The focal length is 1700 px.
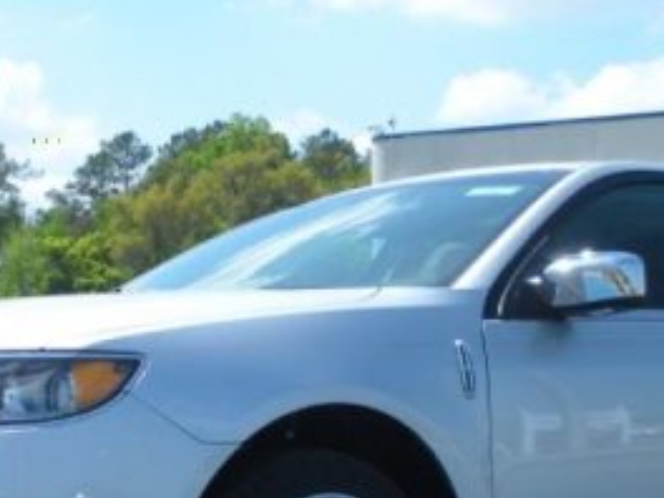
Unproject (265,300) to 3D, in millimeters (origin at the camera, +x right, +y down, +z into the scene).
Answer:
(-162, 126, 4146)

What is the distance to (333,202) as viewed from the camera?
5.46 meters

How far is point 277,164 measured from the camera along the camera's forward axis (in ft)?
258

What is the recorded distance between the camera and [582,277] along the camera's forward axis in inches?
172

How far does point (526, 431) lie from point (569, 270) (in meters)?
0.43

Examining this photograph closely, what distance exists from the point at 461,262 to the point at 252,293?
594 millimetres

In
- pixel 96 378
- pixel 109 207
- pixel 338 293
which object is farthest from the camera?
pixel 109 207

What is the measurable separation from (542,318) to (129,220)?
71.8 metres

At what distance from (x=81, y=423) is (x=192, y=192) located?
71438 mm

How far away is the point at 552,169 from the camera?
199 inches

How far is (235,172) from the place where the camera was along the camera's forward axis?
245 feet

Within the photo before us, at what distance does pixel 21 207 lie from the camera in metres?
76.2

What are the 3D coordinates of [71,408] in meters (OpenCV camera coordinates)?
(-0.54, 0.33, 3.55)

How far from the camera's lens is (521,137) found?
3501cm

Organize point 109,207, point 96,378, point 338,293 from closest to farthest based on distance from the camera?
1. point 96,378
2. point 338,293
3. point 109,207

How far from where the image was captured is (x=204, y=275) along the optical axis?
5.04 metres

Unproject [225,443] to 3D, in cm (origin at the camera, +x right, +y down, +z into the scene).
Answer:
(-23, 42, 366)

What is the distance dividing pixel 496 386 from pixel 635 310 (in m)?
0.69

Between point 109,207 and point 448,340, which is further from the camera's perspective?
point 109,207

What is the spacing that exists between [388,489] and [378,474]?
4 centimetres

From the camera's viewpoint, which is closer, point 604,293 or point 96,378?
point 96,378

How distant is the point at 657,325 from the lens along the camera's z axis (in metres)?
4.77

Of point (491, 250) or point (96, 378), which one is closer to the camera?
point (96, 378)
